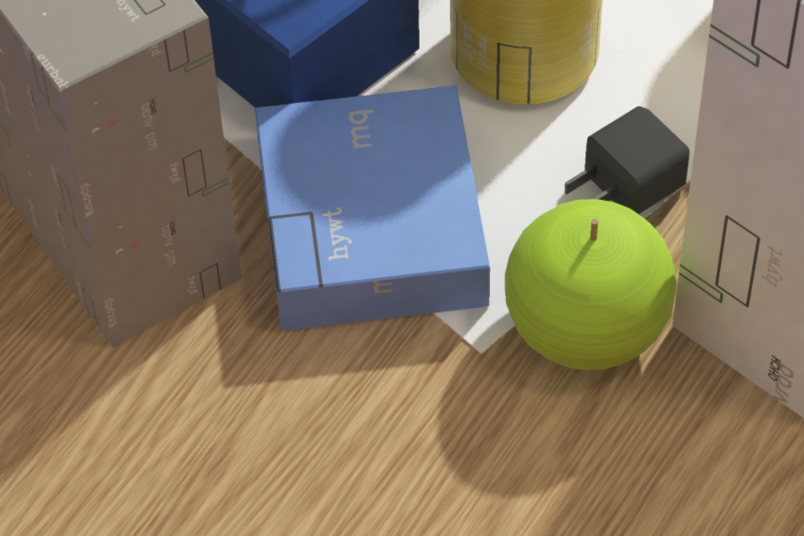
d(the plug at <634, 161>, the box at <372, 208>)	104 mm.
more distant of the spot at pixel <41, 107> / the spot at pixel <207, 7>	The spot at pixel <207, 7>.
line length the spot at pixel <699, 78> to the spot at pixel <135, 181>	260 mm.
